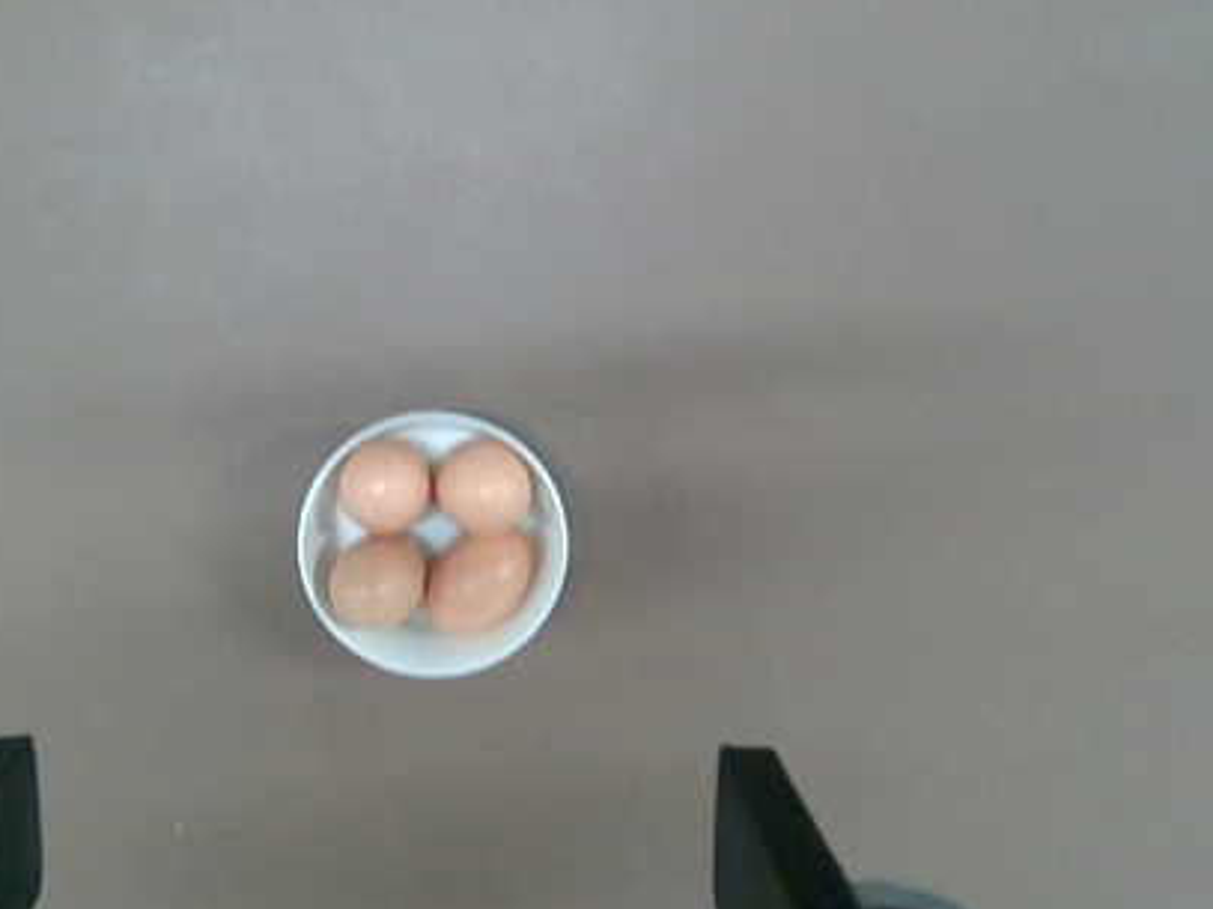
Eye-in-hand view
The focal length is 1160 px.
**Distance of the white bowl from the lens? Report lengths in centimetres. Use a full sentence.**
Relative to the camera, the white bowl sits at a depth of 52.3cm.

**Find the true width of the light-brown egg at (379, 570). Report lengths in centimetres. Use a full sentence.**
The light-brown egg at (379, 570) is roughly 4.2cm across.

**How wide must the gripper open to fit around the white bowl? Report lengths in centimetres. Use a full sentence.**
The width across the white bowl works out to 12.1cm.

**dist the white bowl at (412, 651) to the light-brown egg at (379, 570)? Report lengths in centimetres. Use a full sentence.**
A straight line from the white bowl at (412, 651) to the light-brown egg at (379, 570) would be 4.5cm long.

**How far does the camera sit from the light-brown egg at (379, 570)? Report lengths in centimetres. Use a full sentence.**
From the lens, the light-brown egg at (379, 570) is about 50.6cm away.

